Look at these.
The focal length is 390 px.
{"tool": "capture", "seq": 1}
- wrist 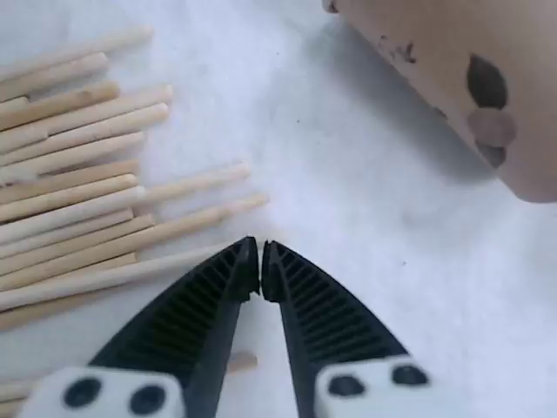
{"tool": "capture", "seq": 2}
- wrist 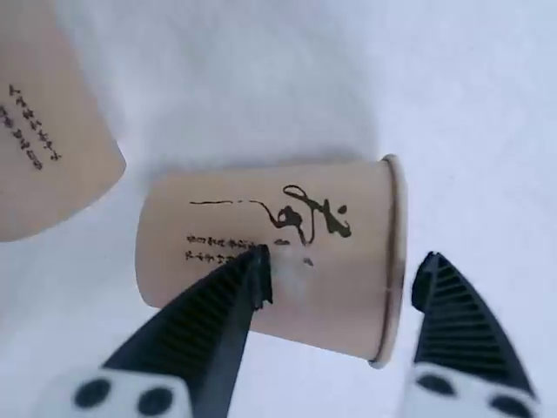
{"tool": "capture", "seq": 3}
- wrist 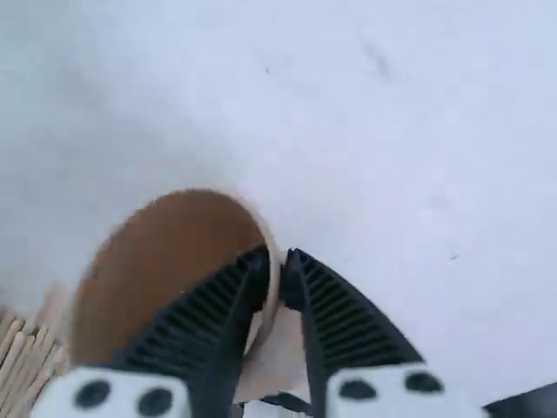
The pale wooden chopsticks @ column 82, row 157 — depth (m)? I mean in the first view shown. 0.143 metres
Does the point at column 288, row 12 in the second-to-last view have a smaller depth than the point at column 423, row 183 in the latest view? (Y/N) Y
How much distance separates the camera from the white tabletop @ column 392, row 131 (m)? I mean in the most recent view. 0.156 metres
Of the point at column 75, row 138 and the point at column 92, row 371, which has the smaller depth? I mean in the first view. the point at column 92, row 371
